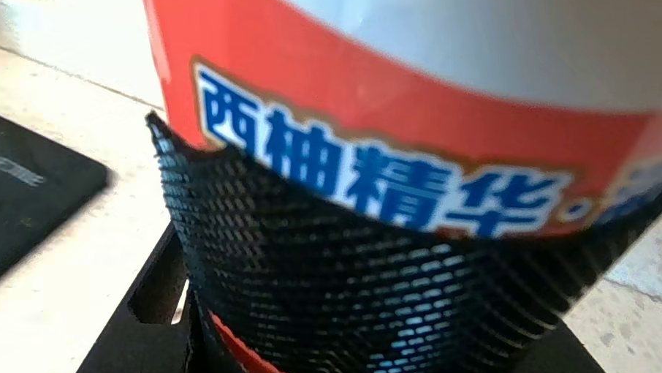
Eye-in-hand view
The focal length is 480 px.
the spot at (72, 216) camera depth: 201 mm
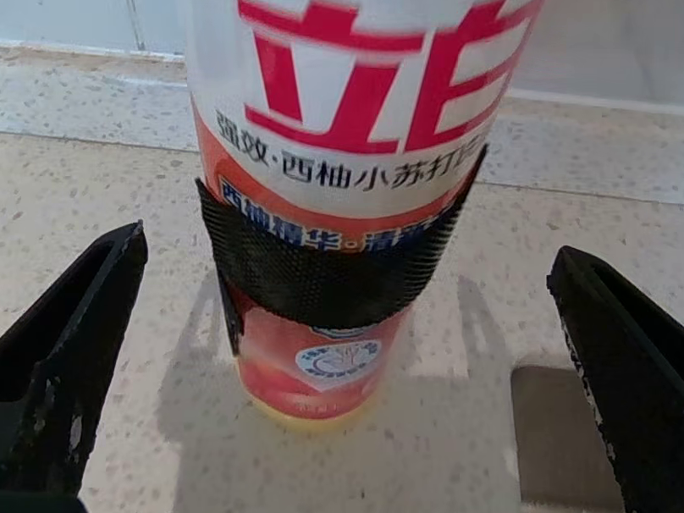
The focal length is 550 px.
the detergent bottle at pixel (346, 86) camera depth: 81 mm
